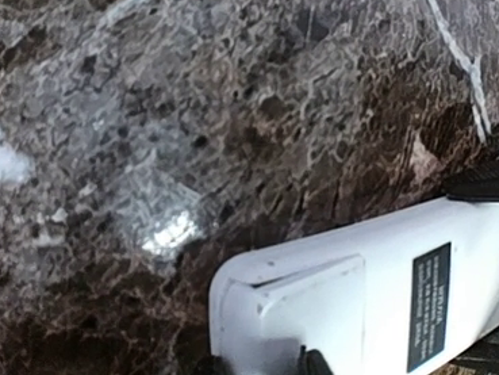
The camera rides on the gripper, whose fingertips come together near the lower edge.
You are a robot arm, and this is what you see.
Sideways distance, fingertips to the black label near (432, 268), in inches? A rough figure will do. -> Right by 2 in.
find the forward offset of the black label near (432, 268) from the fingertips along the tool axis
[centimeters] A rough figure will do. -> Approximately 3 cm.
